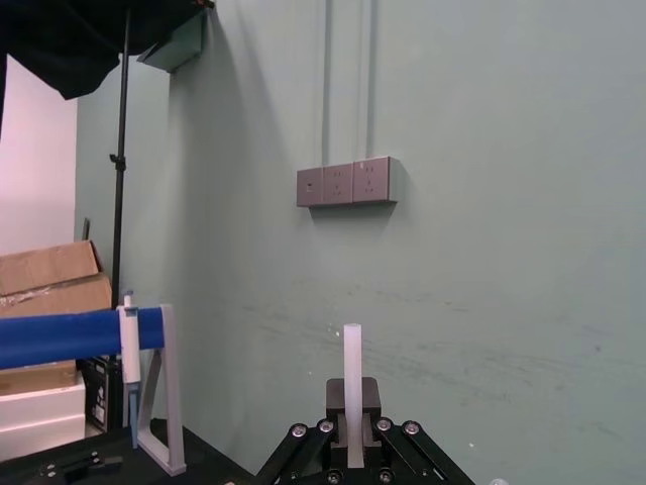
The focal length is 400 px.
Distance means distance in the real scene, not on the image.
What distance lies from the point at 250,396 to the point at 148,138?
111.7cm

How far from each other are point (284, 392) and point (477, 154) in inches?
28.62

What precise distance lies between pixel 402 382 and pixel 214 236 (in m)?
0.753

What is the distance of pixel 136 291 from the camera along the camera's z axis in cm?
166.1

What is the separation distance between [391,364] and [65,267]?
57.45 inches

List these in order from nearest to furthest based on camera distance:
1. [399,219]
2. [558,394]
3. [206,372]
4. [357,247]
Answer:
[558,394], [399,219], [357,247], [206,372]

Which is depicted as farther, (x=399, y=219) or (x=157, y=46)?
(x=157, y=46)

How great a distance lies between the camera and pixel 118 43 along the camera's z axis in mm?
1079

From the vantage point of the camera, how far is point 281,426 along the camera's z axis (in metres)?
1.022

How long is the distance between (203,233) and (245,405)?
55.3cm

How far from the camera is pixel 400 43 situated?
2.604 feet

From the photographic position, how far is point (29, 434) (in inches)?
56.26

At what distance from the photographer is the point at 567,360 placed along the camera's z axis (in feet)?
1.920

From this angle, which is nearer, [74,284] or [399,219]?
[399,219]

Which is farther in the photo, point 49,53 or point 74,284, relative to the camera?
point 74,284

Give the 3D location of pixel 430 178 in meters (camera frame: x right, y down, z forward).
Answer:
(0.194, -0.132, 0.744)

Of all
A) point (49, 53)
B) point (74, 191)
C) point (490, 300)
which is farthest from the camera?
point (74, 191)

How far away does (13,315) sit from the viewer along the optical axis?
4.919ft

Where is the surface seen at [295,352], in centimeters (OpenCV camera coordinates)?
(-7.9, 25.6, 98.7)

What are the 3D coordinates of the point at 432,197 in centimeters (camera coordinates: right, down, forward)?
(19.7, -9.6, 74.1)

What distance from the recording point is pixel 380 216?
2.697ft

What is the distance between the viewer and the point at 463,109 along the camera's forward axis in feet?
2.305

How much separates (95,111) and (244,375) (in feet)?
5.766
